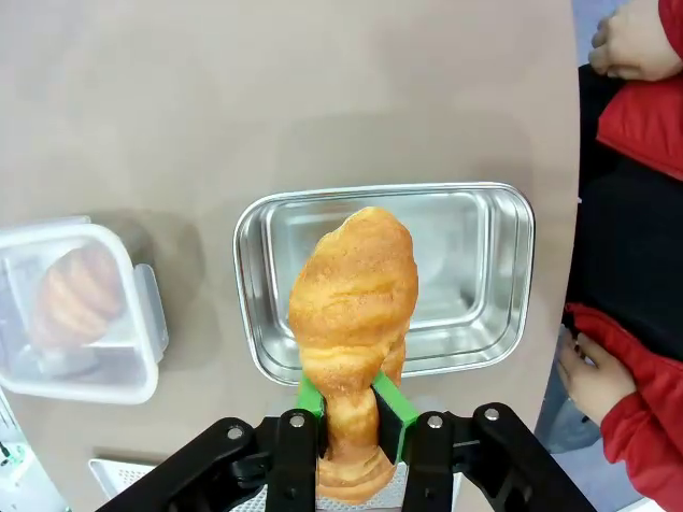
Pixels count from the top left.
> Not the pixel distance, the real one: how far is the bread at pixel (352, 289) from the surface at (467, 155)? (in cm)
19.2
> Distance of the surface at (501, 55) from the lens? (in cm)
24.4
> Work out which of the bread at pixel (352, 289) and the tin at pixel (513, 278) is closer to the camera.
bread
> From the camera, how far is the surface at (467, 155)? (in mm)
265
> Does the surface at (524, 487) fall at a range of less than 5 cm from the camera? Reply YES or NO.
NO
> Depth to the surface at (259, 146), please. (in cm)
25.7
